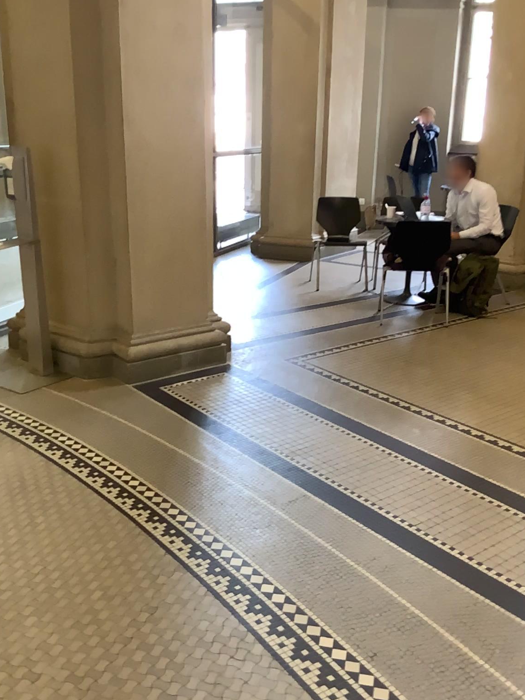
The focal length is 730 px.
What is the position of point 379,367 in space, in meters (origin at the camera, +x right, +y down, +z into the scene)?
(0.75, 0.11, 4.72)

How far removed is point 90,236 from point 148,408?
1.14 metres

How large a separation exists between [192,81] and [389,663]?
3.25 meters

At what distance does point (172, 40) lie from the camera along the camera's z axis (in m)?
4.05

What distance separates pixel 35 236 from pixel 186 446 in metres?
1.69

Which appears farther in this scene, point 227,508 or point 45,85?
point 45,85

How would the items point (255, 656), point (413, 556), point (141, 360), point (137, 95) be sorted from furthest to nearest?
1. point (141, 360)
2. point (137, 95)
3. point (413, 556)
4. point (255, 656)

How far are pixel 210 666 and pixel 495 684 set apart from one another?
81 centimetres

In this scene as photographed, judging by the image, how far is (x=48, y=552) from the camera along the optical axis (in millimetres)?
2643

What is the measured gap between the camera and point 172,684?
204cm

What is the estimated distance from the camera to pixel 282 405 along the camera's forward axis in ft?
13.4

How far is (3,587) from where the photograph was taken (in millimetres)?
2442

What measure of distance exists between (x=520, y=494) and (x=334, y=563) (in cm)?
99

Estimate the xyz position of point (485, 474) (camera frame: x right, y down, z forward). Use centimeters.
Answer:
(101, 56, 332)

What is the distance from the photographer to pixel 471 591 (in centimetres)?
248

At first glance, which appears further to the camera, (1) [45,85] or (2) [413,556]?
(1) [45,85]

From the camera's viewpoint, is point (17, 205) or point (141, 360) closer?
point (17, 205)

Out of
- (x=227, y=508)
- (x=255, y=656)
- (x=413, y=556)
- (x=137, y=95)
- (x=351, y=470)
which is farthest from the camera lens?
(x=137, y=95)

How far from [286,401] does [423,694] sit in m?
2.24

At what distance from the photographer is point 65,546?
2.69 m

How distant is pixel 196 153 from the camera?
4.31 m

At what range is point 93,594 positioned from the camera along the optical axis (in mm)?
2420

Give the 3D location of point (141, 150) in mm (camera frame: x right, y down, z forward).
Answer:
(-690, -1138, 4190)
